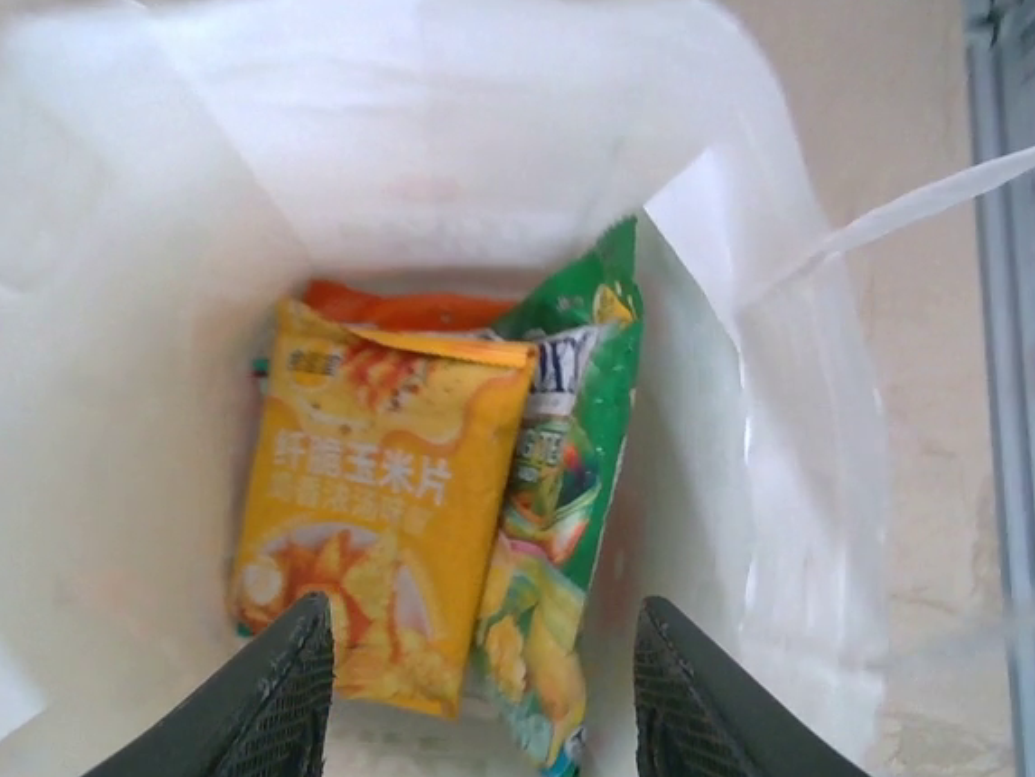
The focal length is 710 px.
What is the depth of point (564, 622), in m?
0.196
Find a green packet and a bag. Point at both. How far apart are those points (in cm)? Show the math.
Green packet: at (569, 505), depth ≈ 20.2 cm
Bag: at (448, 125), depth ≈ 19.0 cm
Gap across the image ≈ 10.9 cm
Depth gap = 20.2 − 19.0 = 1.2 cm
Total distance = √(gap across the image² + depth gap²) = √(10.9² + 1.2²) = 11.0 cm
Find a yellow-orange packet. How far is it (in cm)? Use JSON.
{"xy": [380, 523], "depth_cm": 27.4}
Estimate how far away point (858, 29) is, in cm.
41.7
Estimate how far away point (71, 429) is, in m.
0.206
